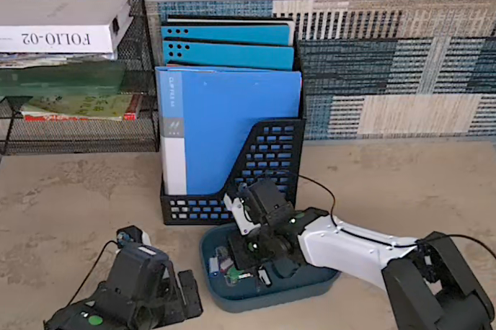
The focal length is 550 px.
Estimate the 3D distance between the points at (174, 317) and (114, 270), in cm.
15.5
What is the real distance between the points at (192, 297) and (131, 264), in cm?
16.2
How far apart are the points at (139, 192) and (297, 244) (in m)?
0.48
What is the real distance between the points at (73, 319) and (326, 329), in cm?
50.6
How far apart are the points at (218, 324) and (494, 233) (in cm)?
58.0
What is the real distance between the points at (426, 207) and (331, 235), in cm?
47.9
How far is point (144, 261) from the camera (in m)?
0.64
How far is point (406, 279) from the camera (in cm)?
59.6
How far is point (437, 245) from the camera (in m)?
0.62
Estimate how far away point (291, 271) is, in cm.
86.6
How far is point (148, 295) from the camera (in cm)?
66.7
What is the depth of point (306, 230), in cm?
76.3
